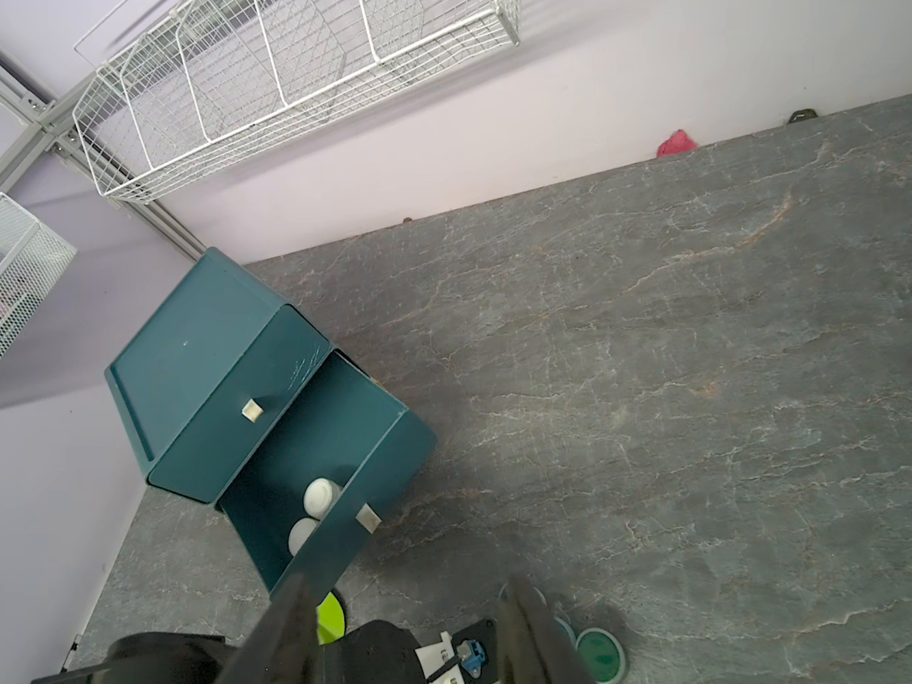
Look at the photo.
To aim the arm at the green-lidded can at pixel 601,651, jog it fifteen centimetres right and twenty-six centimetres down.
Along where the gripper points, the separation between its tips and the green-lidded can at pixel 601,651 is fifteen centimetres.
